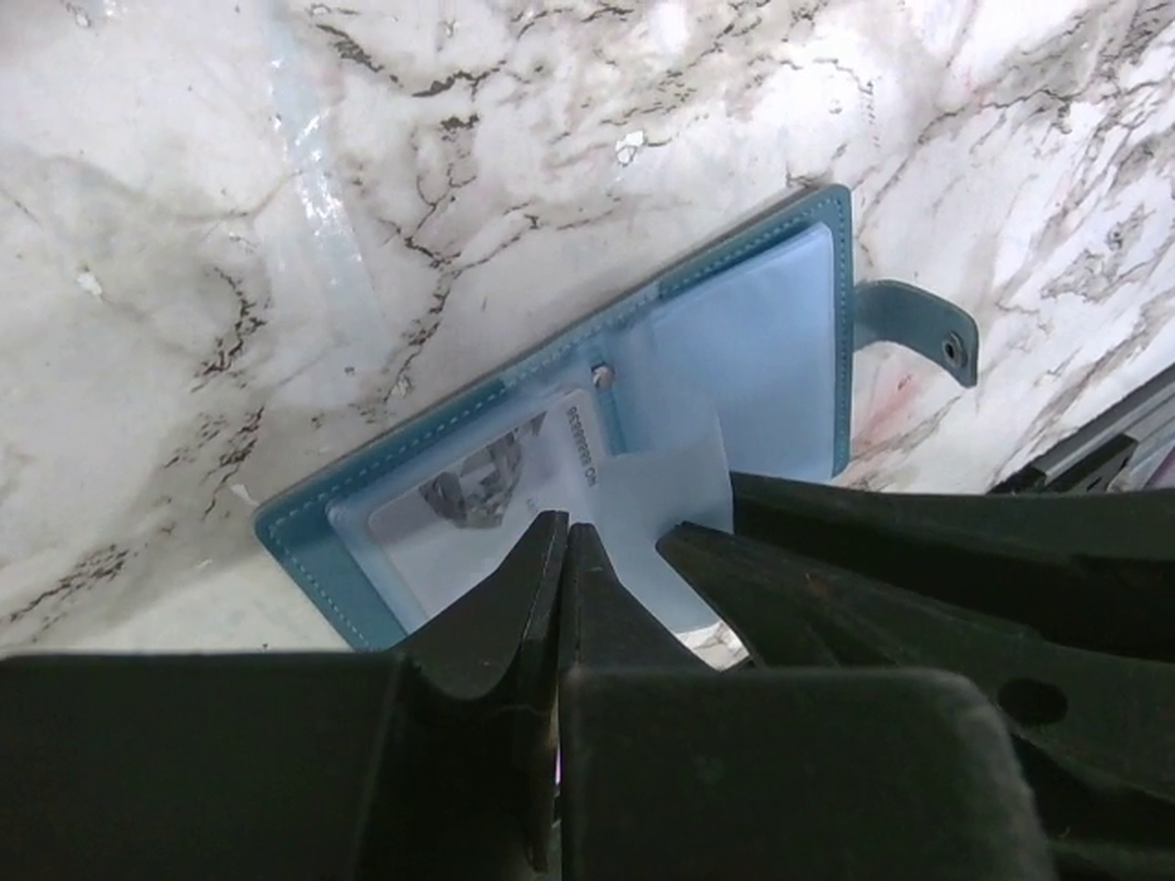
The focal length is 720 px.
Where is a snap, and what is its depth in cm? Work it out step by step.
Location: (918, 333)
Endpoints: (855, 307), (977, 349)
Span in the image = √((977 − 855)² + (349 − 307)²) = 129 px
Physical span ≈ 3.7 cm
Distance from the camera = focal length × physical span / span in the image = 720 × 3.7 / 129 = 20.7 cm
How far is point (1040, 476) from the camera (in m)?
0.399
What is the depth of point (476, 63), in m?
0.121
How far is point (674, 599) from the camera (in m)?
0.187
